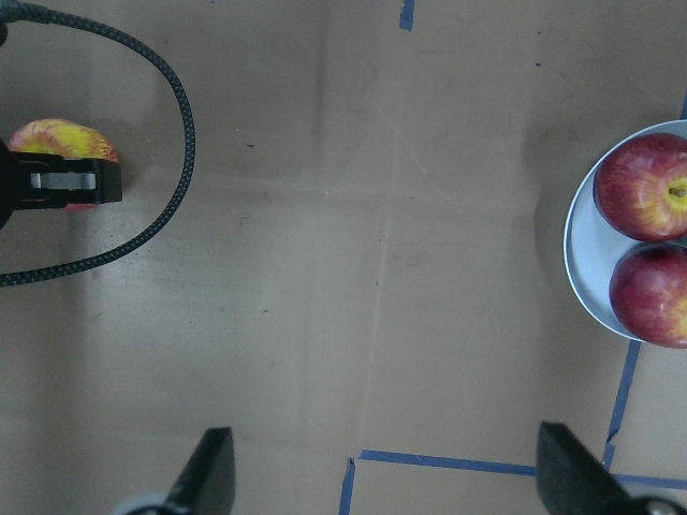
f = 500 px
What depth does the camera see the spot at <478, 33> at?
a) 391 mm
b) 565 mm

a

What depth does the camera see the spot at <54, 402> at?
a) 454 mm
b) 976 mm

a

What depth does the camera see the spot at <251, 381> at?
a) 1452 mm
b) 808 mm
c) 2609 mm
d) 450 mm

d

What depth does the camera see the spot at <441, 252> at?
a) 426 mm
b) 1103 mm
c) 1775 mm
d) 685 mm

a

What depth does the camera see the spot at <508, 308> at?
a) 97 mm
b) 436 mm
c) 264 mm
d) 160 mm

b

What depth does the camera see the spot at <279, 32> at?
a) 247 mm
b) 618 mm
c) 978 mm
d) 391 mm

d

